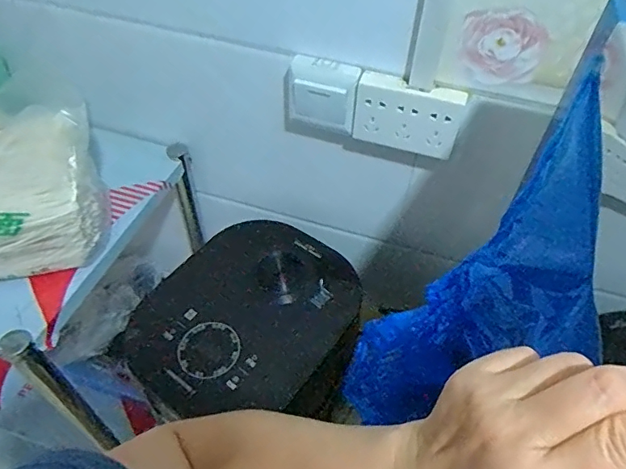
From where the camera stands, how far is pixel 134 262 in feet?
3.258

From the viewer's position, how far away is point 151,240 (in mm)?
979

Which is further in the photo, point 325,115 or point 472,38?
point 325,115

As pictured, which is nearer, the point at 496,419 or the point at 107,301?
the point at 496,419

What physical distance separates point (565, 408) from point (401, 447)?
85 mm

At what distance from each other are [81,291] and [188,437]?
39.7 centimetres

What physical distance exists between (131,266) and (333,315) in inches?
20.69

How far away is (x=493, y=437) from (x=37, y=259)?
0.578 m

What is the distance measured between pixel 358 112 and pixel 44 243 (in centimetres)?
40.4

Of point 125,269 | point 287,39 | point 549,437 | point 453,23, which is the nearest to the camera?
point 549,437

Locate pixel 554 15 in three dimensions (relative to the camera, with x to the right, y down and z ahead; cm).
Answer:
(23.7, -21.5, 47.4)

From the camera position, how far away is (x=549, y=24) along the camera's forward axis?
480 mm

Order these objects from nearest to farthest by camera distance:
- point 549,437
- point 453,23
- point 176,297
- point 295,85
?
point 549,437, point 453,23, point 295,85, point 176,297

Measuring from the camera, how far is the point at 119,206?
0.714 metres

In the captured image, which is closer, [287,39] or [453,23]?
[453,23]

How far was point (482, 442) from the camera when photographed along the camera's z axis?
0.608ft

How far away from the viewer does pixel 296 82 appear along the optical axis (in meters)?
0.593

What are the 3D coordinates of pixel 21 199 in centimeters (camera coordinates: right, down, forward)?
(-34.5, -4.1, 58.6)

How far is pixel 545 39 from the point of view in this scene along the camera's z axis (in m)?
0.492

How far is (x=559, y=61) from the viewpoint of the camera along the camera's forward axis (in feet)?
1.646

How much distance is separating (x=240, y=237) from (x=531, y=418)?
0.565m

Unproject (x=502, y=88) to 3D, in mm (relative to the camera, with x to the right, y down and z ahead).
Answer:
(213, -164, 543)

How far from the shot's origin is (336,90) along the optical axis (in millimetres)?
588
